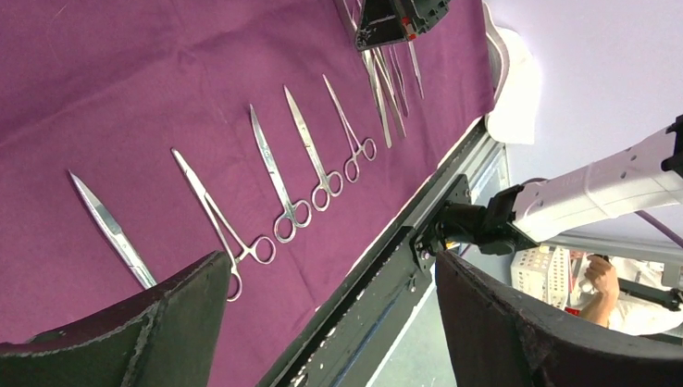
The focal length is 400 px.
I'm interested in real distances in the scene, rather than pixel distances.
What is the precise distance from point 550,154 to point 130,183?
0.796 meters

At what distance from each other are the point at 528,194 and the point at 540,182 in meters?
0.021

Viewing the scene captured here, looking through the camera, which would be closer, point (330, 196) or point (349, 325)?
point (330, 196)

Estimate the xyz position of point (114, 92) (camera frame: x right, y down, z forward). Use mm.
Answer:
(-152, -68, 264)

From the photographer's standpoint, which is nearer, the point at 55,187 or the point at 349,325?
the point at 55,187

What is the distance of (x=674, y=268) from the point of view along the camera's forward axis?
3.089ft

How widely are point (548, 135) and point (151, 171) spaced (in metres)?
0.762

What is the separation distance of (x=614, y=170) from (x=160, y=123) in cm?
44.0

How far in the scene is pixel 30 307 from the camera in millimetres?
234

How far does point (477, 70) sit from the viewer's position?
0.713m

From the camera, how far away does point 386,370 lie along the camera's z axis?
557 mm

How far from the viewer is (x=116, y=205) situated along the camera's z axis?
27.0 centimetres

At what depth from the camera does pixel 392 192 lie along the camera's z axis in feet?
1.770

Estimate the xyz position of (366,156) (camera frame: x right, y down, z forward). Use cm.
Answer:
(2.9, -4.4, 48.6)

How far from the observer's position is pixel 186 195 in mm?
309

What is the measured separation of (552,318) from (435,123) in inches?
21.85

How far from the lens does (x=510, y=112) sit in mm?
762

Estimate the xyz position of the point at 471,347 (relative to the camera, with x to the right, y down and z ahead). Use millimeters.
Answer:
(36, 42, 109)

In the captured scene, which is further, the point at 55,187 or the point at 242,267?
the point at 242,267

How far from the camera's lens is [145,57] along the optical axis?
0.278 meters

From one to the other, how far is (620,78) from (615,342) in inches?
30.80

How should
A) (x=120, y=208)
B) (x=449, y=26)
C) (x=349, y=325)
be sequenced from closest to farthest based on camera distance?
(x=120, y=208)
(x=349, y=325)
(x=449, y=26)

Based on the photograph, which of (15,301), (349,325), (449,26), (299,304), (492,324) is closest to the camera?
(492,324)
